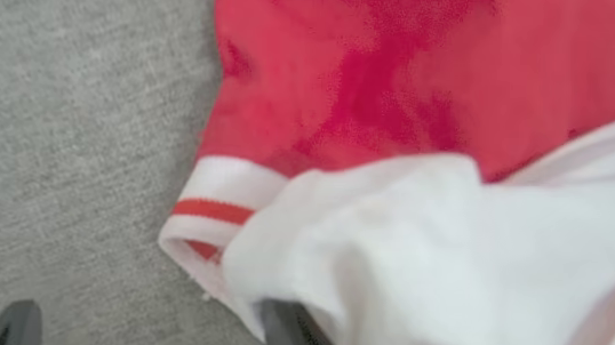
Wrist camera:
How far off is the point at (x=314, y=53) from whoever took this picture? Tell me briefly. Roughly 13.3 cm from the viewpoint.
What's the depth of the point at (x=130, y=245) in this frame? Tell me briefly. 12.3 cm, roughly.
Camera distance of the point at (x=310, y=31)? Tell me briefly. Looks like 13.5 cm.
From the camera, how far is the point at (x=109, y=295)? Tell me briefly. Looks like 11.9 cm.
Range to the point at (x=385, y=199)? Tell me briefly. 10.2 cm from the camera.
